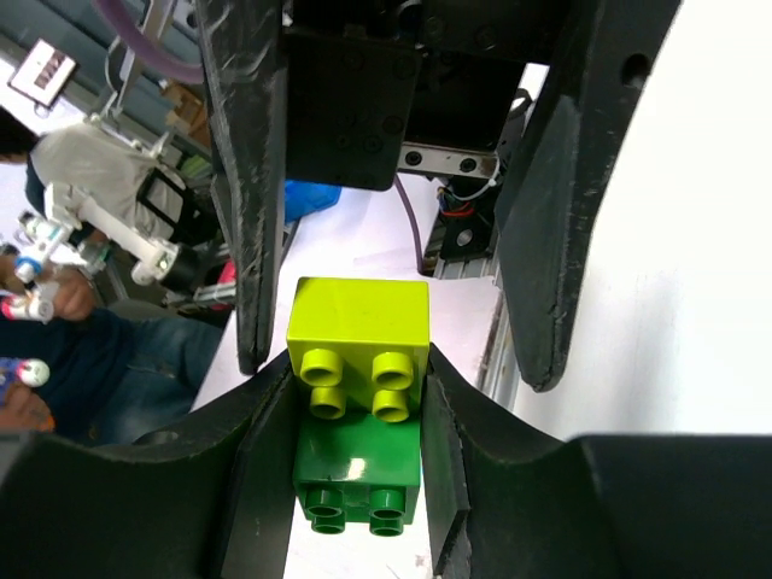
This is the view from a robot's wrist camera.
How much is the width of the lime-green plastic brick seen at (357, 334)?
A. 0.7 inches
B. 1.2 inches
B
